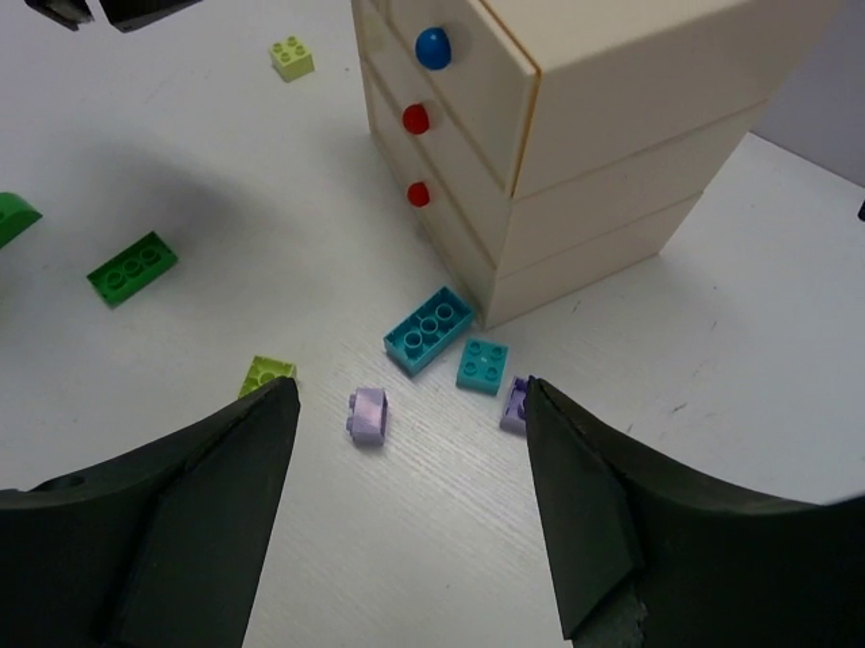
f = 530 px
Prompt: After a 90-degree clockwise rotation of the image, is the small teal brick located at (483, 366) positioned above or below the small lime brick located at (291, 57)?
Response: below

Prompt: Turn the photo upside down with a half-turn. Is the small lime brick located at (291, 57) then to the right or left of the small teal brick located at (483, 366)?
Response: right

